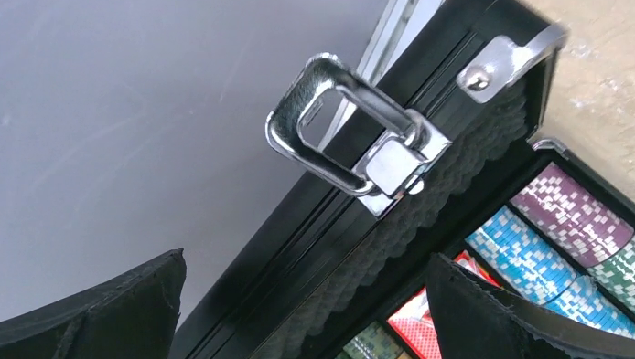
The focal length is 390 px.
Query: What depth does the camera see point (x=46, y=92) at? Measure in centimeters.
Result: About 17.7 cm.
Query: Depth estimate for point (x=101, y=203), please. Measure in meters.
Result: Looks like 0.232 m.
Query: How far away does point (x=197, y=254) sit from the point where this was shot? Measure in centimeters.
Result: About 34.1 cm.
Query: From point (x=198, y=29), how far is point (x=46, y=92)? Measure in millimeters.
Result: Looks like 86 mm.
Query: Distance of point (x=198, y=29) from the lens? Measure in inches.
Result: I'd estimate 9.0 in.
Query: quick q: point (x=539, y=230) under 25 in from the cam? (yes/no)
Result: Yes
